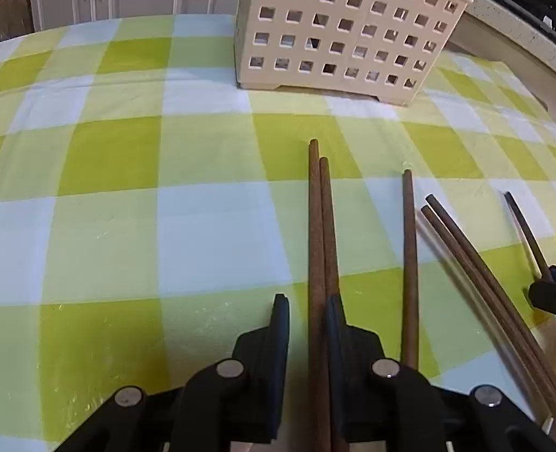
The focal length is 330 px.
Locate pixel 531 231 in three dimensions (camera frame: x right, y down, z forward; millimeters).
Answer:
(187, 5, 196)

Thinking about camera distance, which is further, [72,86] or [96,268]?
[72,86]

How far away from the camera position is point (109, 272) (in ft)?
0.426

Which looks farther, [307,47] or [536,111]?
[536,111]

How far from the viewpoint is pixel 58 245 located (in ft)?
0.428

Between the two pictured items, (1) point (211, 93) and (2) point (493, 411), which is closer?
(2) point (493, 411)

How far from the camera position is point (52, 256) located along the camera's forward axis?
12.7cm

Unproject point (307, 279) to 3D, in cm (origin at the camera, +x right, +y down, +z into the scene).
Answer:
(1.3, 2.3, 14.5)

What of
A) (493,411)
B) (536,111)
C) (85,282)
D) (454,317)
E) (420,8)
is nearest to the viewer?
(493,411)

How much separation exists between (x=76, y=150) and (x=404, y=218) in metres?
0.190

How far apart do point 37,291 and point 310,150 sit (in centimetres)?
16.3

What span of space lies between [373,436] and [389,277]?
0.316 ft

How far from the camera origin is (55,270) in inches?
4.89

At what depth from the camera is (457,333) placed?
14.1 cm

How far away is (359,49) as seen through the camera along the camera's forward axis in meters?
0.199

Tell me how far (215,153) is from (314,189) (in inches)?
2.27

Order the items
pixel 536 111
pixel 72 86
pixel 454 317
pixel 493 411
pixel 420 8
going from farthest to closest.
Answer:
1. pixel 536 111
2. pixel 72 86
3. pixel 420 8
4. pixel 454 317
5. pixel 493 411

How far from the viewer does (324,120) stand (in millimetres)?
212

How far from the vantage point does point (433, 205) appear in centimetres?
18.2

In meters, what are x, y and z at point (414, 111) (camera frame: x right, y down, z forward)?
(0.111, -0.095, 0.247)

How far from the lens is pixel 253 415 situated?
0.227 feet

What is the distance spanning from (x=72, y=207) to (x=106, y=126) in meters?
0.060

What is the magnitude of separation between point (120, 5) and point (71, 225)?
2.564 ft
